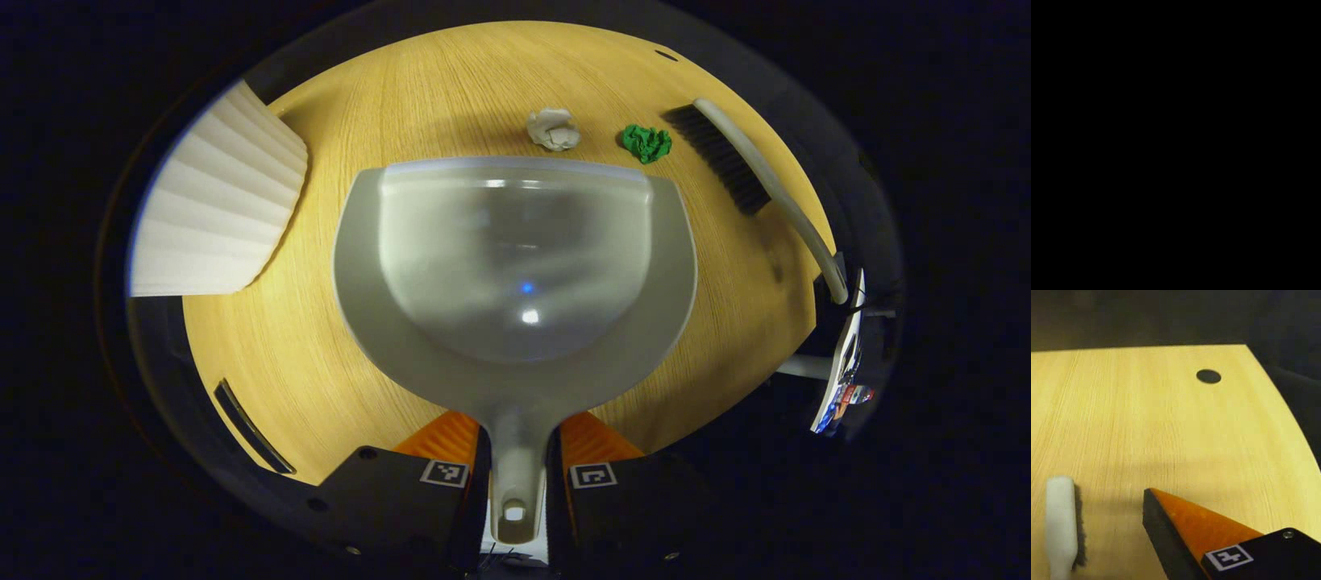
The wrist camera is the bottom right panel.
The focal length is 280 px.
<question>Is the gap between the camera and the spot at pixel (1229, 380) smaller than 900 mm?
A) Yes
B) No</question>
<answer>A</answer>
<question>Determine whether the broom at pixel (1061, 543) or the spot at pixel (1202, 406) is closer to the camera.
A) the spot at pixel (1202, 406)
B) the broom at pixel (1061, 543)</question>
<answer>B</answer>
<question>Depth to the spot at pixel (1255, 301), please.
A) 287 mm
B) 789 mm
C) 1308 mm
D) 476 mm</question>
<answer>D</answer>
